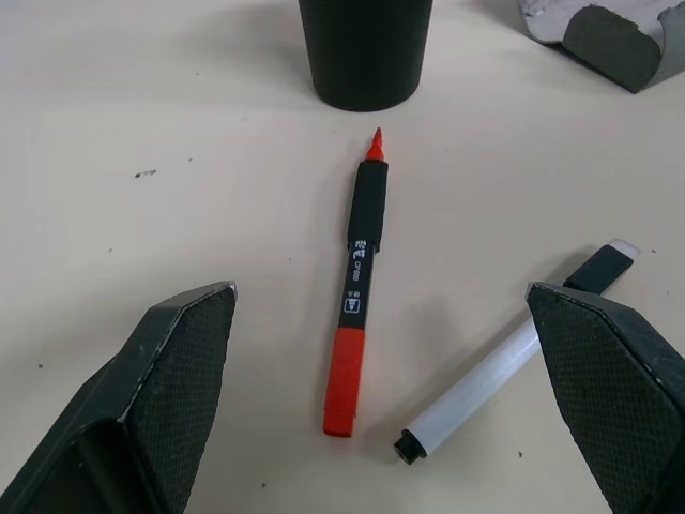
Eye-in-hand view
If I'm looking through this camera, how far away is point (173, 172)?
~191 millimeters.
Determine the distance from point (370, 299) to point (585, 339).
~79 millimeters.
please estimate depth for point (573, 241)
~159 millimeters.
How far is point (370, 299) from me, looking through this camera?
~149 millimeters.
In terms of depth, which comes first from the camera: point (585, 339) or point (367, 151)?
Point (585, 339).
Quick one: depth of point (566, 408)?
~86 millimeters.
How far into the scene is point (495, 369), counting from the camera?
~131 millimeters.
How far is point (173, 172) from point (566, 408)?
~175 millimeters.
